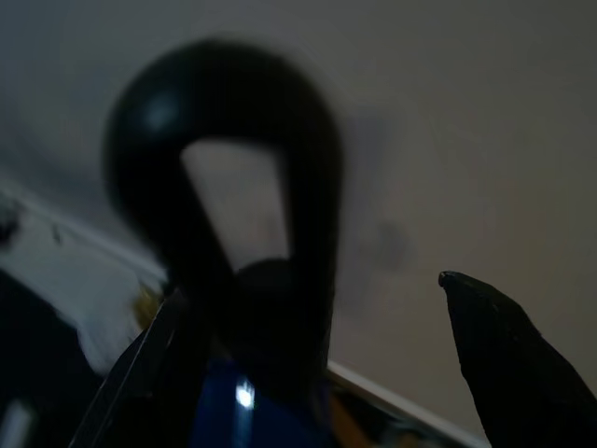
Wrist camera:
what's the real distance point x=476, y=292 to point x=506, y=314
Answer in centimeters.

1.0

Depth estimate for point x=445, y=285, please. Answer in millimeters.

110

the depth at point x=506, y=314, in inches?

3.3

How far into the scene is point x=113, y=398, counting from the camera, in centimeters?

6.5

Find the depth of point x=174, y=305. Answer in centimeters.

8.7

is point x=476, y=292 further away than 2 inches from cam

Yep

